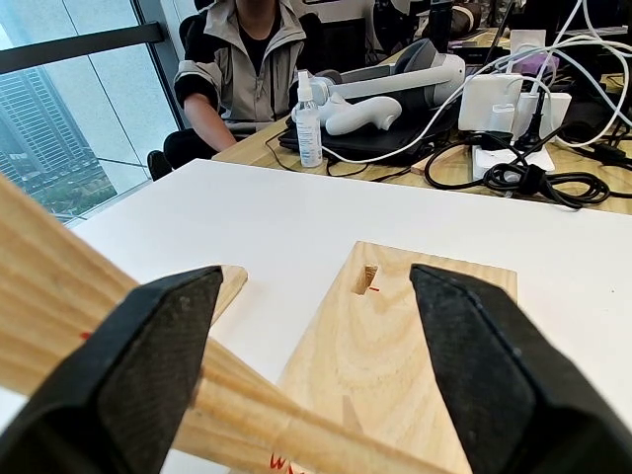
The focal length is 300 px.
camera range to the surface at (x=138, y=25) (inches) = 55.0
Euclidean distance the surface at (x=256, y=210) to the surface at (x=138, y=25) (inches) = 63.1
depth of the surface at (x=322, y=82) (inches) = 22.6
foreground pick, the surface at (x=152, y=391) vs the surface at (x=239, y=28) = surface at (x=152, y=391)
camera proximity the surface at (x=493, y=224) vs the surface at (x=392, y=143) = surface at (x=493, y=224)
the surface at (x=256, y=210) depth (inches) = 16.1
